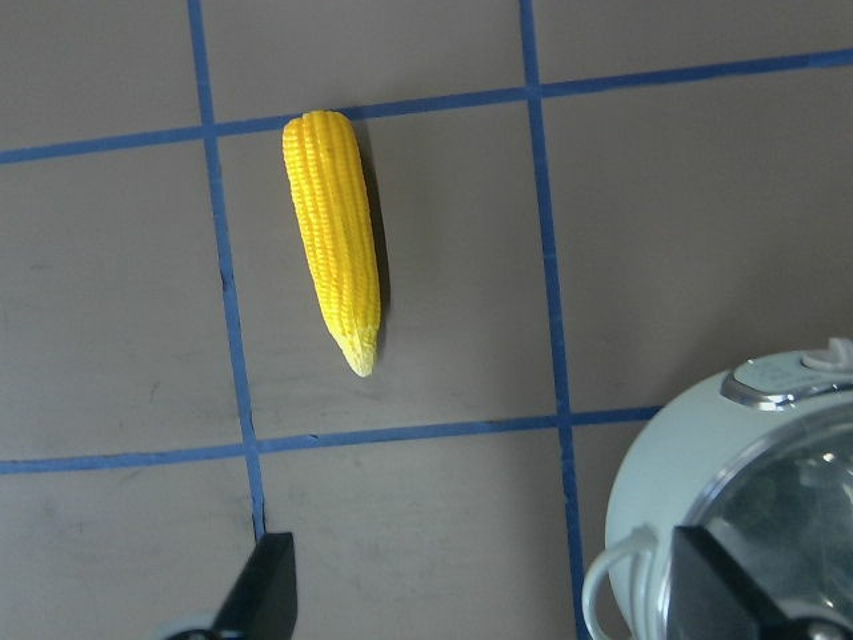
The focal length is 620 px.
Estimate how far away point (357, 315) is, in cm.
42.5
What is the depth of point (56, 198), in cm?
46.8
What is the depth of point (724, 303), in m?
0.45
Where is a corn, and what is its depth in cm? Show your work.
Pixel: (317, 140)
Opposite edges: (312, 112), (365, 374)
Span in pixels = sqrt((365 - 312)^2 + (374 - 112)^2) = 267 px
Real span: about 18.4 cm
Distance from the camera = focal length * real span / span in pixels = 620 * 18.4 / 267 = 42.7 cm
